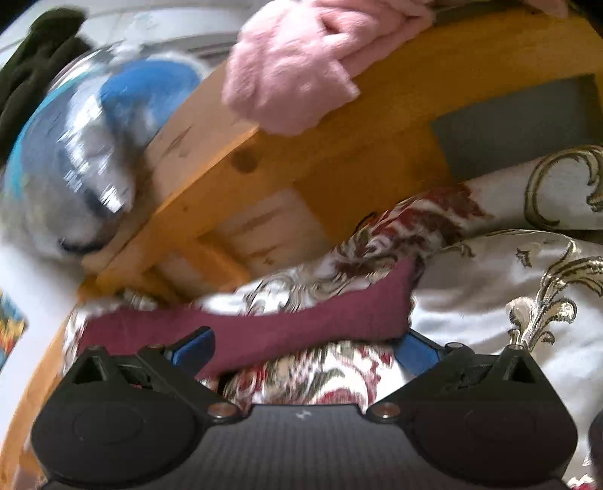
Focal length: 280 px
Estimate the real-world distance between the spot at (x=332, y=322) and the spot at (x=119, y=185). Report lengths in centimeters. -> 22.6 centimeters.
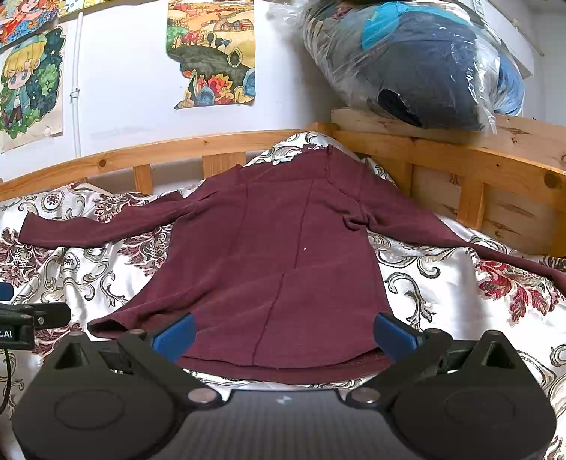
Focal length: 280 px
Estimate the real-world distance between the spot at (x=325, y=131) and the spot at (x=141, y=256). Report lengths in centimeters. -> 58.7 centimeters.
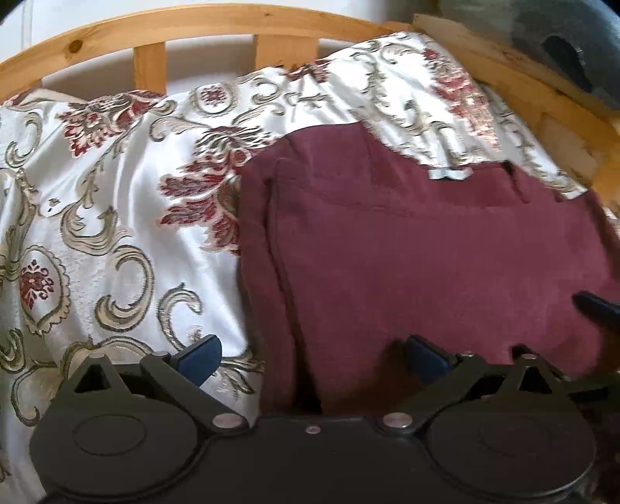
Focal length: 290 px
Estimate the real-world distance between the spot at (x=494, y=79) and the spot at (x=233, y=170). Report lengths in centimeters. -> 51.6 centimeters.
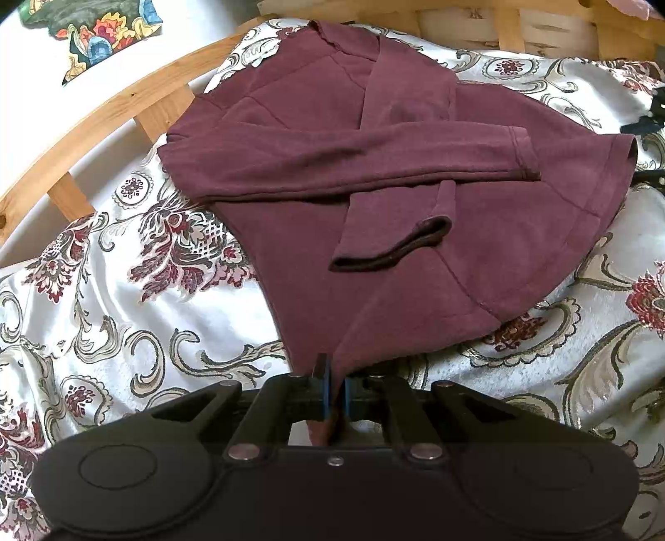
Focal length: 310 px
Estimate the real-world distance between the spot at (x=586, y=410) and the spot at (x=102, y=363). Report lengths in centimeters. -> 33.7 centimeters.
